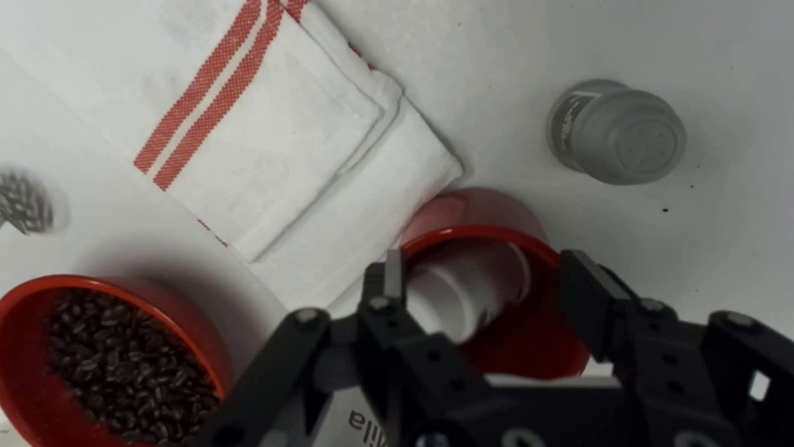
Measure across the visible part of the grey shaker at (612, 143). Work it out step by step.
Physical size ≈ 3.6 cm
Edges: (601, 181), (631, 88)
Size in the image = sqrt((631 - 601)^2 + (181 - 88)^2) = 98 px
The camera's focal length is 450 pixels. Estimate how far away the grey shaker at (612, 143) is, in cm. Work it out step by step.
Depth = focal length * physical size / size in the image = 450 * 3.6 / 98 = 16.5 cm
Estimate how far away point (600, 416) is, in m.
0.09
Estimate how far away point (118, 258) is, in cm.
30.4
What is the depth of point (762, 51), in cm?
20.6
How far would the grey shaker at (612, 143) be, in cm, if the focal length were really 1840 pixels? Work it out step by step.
Depth = focal length * physical size / size in the image = 1840 * 3.6 / 98 = 67.6 cm
